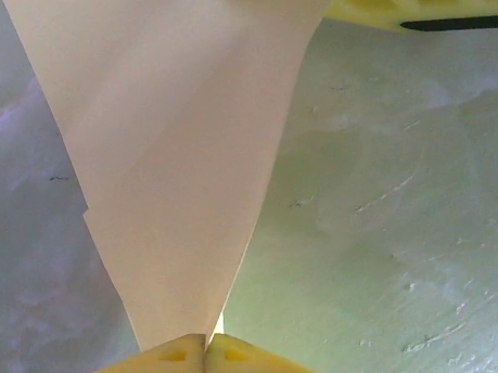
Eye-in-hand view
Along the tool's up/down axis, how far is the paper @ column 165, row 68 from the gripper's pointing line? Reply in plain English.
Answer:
To line the gripper up with the paper @ column 165, row 68 in its own frame, it must move 1.7 inches up.
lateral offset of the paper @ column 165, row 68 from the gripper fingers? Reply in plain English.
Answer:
The lateral move that lines the hand up with the paper @ column 165, row 68 is 0.5 inches to the left.
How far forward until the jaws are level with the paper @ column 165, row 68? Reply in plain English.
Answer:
The along-axis distance from the fingertips to the paper @ column 165, row 68 works out to 2.5 inches.
